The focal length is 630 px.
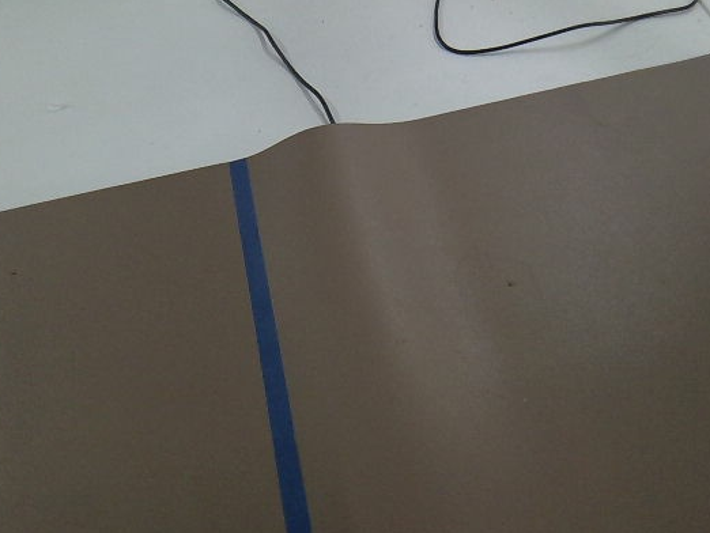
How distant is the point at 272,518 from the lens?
0.256 meters

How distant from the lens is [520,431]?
26.5cm

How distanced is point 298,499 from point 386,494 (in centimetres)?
3.6

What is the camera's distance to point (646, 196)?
1.057ft

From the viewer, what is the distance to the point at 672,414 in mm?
263

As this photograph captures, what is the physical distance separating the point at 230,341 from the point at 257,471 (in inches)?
2.49

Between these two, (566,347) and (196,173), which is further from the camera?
(196,173)

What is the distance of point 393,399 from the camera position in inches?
10.93

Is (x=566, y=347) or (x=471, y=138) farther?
(x=471, y=138)

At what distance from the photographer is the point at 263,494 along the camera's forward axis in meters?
0.262

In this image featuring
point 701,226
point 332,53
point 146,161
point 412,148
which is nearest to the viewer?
point 701,226

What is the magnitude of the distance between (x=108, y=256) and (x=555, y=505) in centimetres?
24.6

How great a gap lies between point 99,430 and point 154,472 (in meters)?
0.034

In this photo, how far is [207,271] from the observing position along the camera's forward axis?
322 mm

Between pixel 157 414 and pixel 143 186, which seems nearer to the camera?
pixel 157 414

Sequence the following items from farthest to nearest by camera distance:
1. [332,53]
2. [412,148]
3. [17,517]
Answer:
[332,53]
[412,148]
[17,517]

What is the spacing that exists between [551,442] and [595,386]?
33mm

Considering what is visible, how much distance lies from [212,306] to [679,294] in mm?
222

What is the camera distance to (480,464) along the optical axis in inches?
10.22

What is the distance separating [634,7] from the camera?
1.838ft

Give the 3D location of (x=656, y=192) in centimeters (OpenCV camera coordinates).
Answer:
(15.5, -3.8, 32.3)

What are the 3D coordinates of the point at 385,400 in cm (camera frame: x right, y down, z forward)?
(1.4, 5.9, 27.8)

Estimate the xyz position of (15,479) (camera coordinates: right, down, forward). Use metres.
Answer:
(-0.147, 0.092, 0.275)
